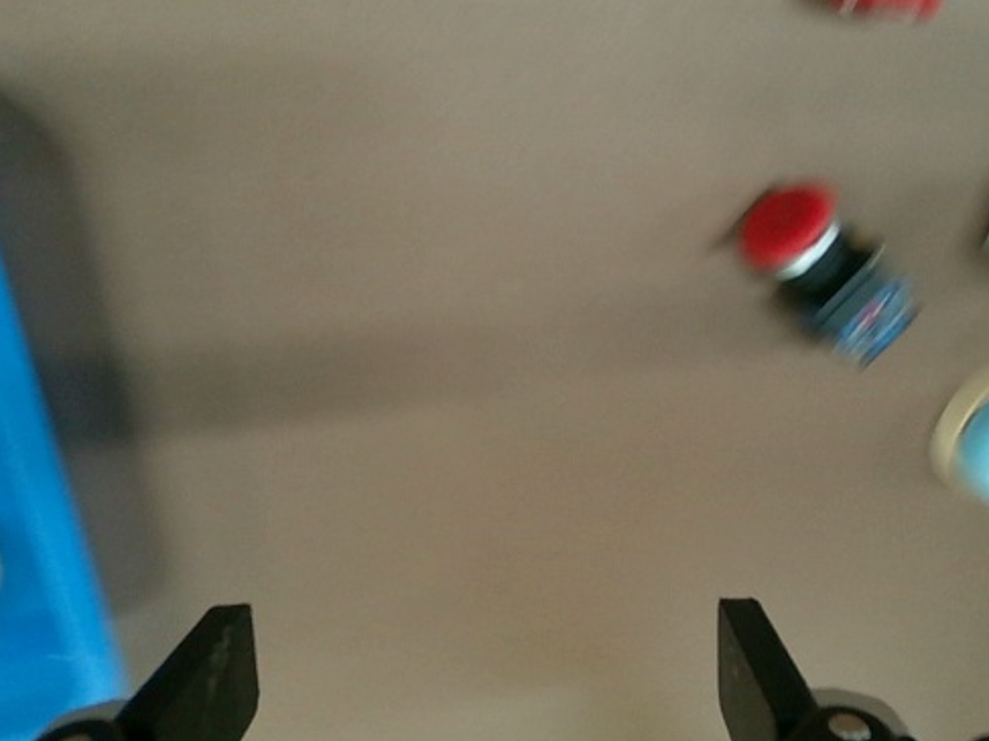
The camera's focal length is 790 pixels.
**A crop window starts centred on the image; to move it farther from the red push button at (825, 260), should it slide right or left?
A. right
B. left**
B.

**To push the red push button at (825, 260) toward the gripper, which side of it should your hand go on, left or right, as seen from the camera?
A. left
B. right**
B.

